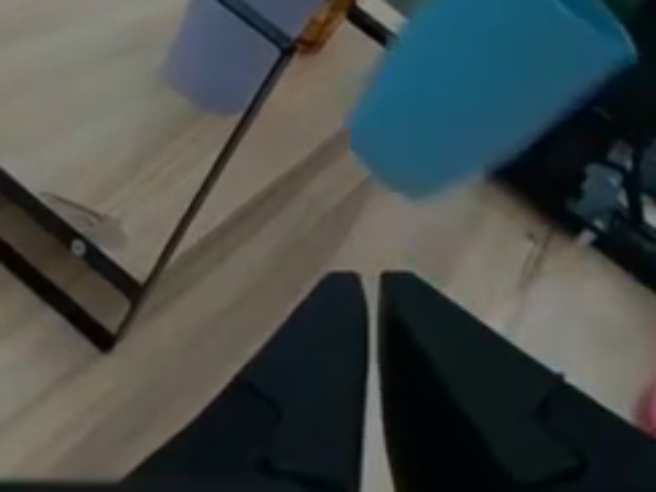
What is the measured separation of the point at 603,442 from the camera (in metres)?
0.066

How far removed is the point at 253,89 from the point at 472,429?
0.459m

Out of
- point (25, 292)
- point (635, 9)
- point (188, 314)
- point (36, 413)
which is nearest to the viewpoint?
point (36, 413)

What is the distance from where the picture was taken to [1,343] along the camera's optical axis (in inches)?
14.88

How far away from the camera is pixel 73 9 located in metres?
0.509

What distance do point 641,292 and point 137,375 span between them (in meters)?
0.478

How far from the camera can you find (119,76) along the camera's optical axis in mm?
485

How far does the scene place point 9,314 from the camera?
39.1 centimetres

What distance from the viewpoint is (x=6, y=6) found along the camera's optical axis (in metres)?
0.475

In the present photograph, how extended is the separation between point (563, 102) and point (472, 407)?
0.270 metres

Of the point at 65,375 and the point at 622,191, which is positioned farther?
the point at 622,191

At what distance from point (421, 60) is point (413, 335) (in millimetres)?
260

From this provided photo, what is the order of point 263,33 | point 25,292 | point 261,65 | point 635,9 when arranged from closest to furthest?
point 263,33
point 25,292
point 261,65
point 635,9

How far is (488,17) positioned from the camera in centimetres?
31.1

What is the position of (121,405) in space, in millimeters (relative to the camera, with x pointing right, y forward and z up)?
(-92, 389, -70)

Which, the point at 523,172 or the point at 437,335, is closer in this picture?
the point at 437,335

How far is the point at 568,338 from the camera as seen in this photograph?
0.628m

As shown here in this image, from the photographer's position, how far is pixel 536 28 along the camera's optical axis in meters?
0.303

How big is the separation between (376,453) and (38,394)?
17.3 cm

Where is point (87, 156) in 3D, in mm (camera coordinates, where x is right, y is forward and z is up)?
(-119, 423, 45)

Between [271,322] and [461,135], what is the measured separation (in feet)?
0.607

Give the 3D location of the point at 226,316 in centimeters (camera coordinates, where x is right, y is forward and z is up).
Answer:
(-5.4, 46.3, -3.7)

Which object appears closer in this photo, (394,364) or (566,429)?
(566,429)
